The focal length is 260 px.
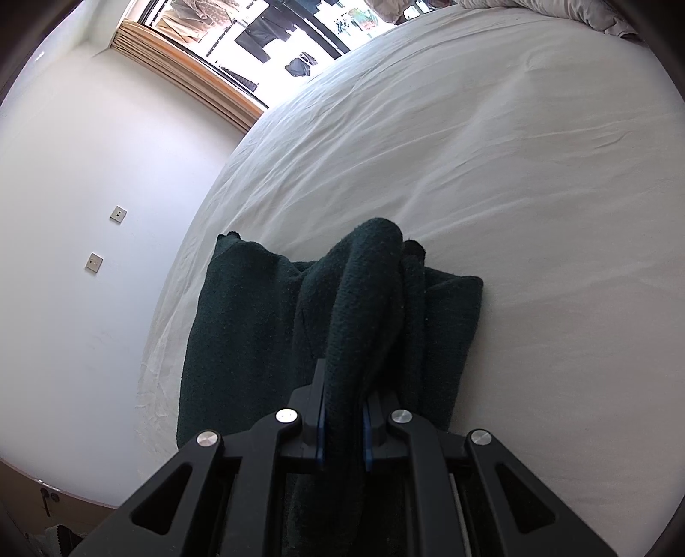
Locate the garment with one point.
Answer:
(239, 324)

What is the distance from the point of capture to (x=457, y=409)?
0.101m

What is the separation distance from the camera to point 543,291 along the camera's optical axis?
0.096 metres

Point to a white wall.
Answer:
[86, 192]

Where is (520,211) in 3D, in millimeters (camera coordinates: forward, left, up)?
(115, -95, 45)

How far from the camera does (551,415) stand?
7.4 centimetres

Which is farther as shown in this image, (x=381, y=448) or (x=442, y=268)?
(x=442, y=268)

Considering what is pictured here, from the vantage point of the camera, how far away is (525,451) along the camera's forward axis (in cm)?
7.5

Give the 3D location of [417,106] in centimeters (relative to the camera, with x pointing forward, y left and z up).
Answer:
(21.7, -7.4, 19.8)

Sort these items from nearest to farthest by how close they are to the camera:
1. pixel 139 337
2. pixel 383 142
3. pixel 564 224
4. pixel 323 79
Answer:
pixel 564 224, pixel 383 142, pixel 323 79, pixel 139 337

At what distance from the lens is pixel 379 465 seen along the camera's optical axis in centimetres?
6.4

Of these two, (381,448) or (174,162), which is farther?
(174,162)

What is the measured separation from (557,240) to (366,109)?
29.7 cm

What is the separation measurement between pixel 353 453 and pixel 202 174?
6.052 feet

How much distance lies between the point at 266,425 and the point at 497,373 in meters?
0.094

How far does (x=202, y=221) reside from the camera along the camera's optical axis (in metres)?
0.585

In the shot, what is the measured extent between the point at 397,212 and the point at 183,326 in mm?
360

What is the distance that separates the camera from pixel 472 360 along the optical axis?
0.349ft

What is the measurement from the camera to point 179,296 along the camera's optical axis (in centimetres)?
44.6
